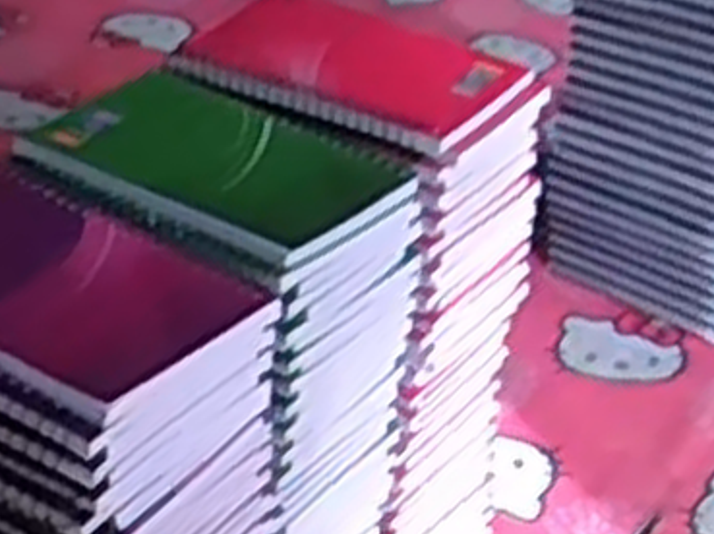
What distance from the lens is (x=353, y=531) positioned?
2.166ft

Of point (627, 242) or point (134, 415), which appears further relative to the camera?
point (627, 242)

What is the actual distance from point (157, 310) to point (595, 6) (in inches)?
20.99

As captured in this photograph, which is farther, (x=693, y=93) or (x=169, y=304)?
(x=693, y=93)

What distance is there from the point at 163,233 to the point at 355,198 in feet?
0.229

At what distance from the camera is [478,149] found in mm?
619

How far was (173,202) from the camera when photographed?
552 millimetres

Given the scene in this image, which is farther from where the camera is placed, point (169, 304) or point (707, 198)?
point (707, 198)

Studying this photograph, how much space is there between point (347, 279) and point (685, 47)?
0.433 meters

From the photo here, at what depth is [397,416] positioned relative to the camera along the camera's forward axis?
0.656 metres

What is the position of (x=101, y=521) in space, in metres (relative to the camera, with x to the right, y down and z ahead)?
(-0.078, 0.078, 0.474)

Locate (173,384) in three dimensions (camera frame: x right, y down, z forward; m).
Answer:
(-0.057, 0.036, 0.480)

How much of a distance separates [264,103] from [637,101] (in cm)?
39.2

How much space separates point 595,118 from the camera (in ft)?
3.182

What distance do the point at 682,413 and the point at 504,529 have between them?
0.169 m

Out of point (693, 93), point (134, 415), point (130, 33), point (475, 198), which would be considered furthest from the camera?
point (130, 33)

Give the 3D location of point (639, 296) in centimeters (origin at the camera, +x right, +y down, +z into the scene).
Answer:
(18.5, 2.0, 100.4)

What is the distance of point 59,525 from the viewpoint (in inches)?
18.95

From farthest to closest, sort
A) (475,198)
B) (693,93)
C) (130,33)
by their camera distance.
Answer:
1. (130,33)
2. (693,93)
3. (475,198)

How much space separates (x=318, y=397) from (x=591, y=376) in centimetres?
42.5

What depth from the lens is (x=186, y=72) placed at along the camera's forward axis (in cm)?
63.7

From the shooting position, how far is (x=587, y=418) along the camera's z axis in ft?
2.983

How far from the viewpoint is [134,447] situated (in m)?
0.472
